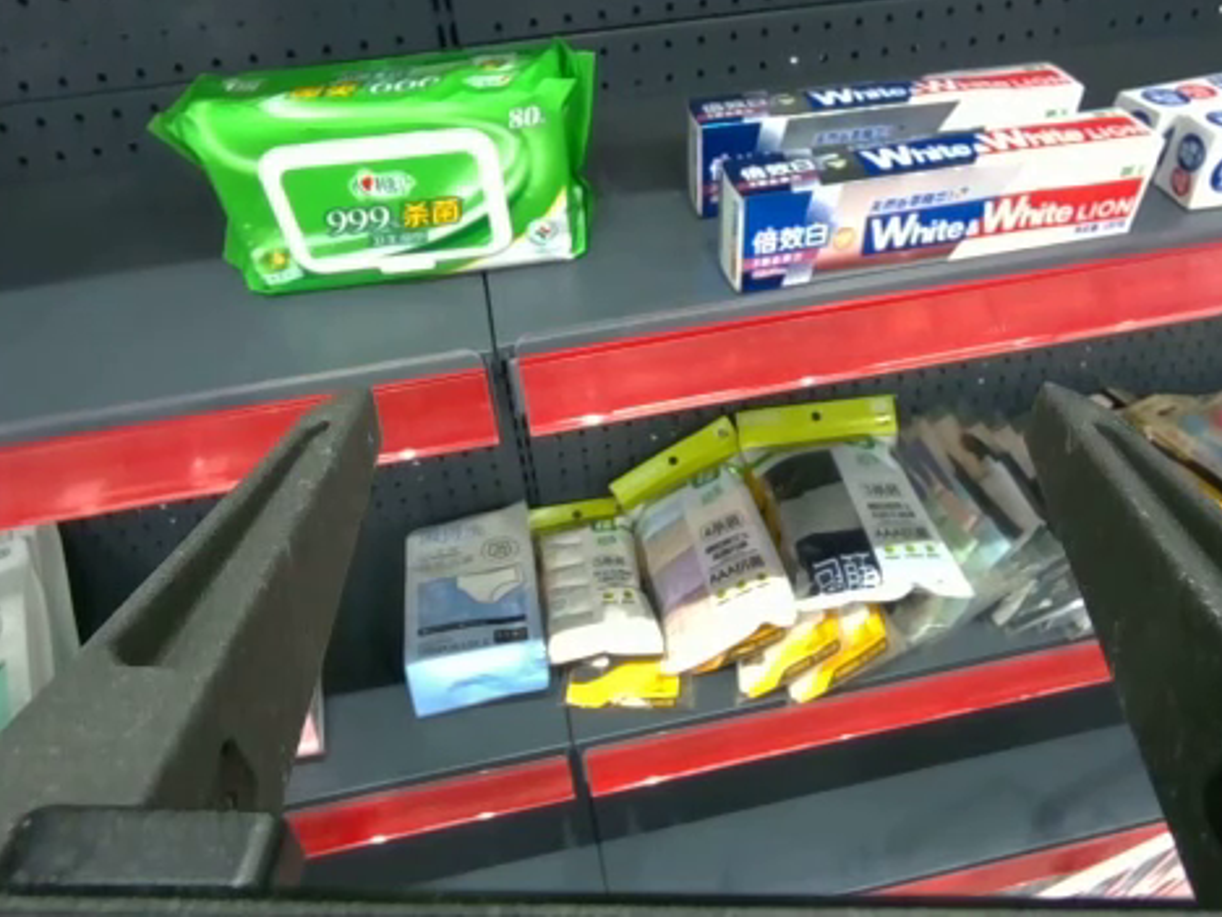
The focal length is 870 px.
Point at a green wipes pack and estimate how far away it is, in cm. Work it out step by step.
Location: (392, 168)
Edge pixels: (216, 187), (582, 150)
Size in the image = √((582 - 216)² + (187 - 150)²) = 368 px
Actual size ≈ 18.2 cm
Depth = focal length · actual size / size in the image = 870 · 18.2 / 368 = 43.0 cm
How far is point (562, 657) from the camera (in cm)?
73.8
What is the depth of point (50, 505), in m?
0.420
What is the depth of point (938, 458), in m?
0.831
